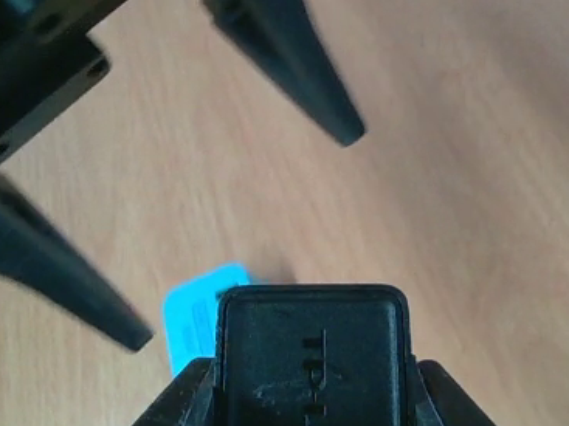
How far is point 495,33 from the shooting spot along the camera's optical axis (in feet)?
1.18

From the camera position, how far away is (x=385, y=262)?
12.55 inches

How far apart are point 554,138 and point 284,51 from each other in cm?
20.9

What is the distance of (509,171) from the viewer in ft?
1.04

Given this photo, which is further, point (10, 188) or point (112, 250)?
point (112, 250)

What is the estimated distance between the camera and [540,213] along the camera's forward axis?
30.0 cm

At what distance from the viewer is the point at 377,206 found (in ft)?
1.10

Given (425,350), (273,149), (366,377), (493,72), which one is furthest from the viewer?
(273,149)

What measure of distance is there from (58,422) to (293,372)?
12.08 inches

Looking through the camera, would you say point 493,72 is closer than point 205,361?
No

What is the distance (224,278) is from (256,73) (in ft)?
0.54

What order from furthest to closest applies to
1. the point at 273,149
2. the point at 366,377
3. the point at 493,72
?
the point at 273,149 → the point at 493,72 → the point at 366,377

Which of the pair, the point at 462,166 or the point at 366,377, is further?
the point at 462,166

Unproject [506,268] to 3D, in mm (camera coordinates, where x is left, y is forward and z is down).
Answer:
(-108, 295, 27)

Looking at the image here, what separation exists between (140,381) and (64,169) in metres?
0.18

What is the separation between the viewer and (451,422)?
70 mm

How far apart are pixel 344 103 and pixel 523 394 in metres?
0.17

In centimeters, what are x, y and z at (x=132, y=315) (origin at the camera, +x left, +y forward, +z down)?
(4.0, 16.5, 2.7)

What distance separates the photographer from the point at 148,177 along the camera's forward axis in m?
0.41

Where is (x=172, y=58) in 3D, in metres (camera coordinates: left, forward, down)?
(0.083, 0.455, -0.116)

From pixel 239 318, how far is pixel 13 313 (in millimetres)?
355

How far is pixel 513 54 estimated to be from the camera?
0.35 m

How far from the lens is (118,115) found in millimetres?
447
